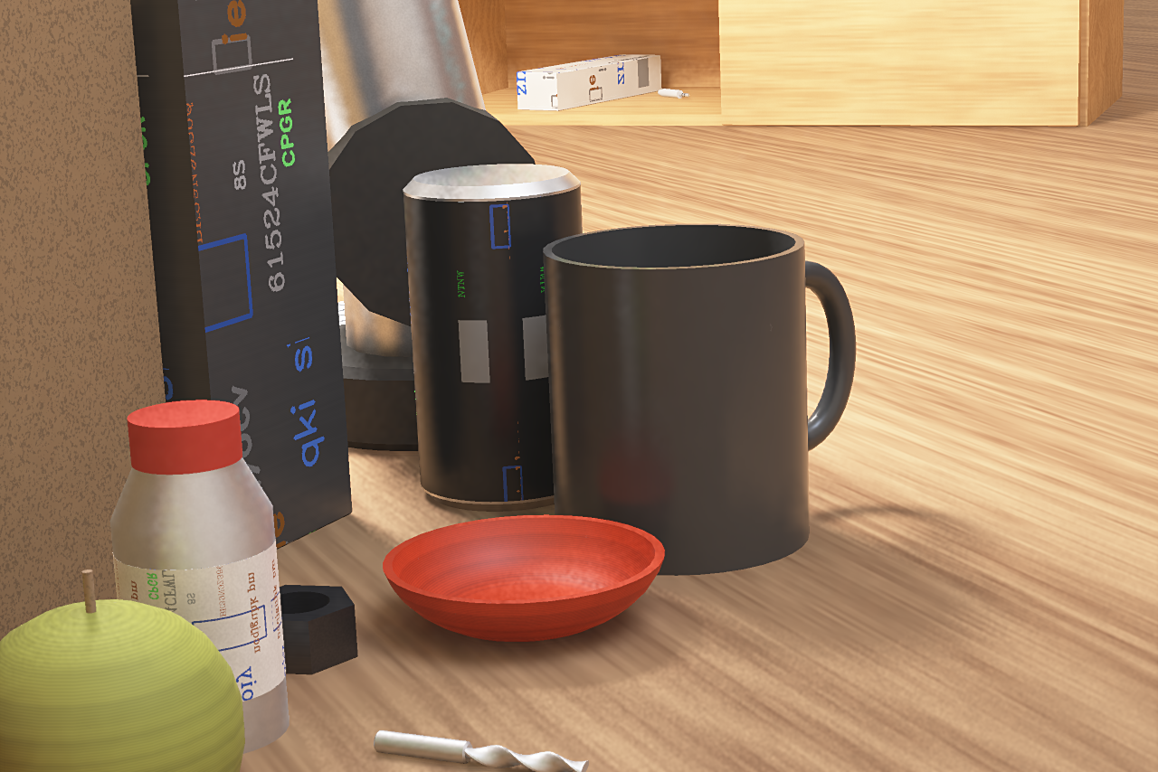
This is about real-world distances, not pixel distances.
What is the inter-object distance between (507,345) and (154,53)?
0.17m

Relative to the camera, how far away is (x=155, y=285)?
71.6 cm

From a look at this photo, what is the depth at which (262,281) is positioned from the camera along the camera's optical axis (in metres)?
0.74

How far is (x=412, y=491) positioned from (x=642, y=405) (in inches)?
6.06

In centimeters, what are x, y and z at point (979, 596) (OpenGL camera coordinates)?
(12.8, -6.7, -68.6)

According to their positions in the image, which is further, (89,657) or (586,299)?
(586,299)

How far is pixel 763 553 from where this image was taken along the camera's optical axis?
72.5cm

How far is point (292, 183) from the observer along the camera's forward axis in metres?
0.75

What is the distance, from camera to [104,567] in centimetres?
69.3

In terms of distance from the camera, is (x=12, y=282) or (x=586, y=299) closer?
(x=12, y=282)

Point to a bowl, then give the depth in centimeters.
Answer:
[524, 573], 70.8 centimeters

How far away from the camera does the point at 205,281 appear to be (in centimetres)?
71.6

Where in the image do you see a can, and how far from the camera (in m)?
(484, 328), 0.778 m

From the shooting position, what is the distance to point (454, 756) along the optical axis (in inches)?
22.48

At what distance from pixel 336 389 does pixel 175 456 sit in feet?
0.72

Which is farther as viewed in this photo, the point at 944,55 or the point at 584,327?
the point at 944,55

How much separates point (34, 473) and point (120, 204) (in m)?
0.10

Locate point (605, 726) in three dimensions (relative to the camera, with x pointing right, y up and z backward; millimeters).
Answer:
(7, -94, -594)

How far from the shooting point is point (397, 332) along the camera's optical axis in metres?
0.90
